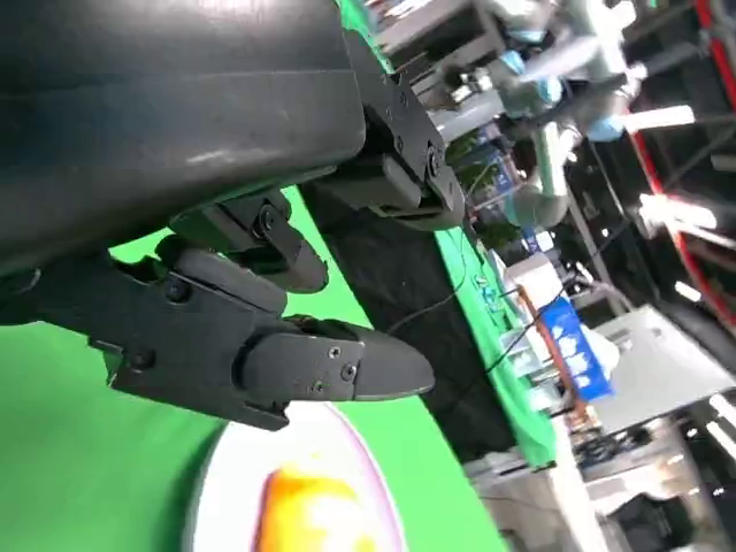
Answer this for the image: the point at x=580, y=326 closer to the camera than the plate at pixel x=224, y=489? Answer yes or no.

no

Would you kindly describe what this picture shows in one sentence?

A black robotic gripper is held above a green surface with a white dish holding a blurry yellow-orange item, with a cluttered indoor workspace in the background.

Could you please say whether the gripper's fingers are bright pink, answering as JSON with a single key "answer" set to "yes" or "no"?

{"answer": "no"}

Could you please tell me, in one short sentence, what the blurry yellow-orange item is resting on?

The yellow-orange item is resting on a white plate.

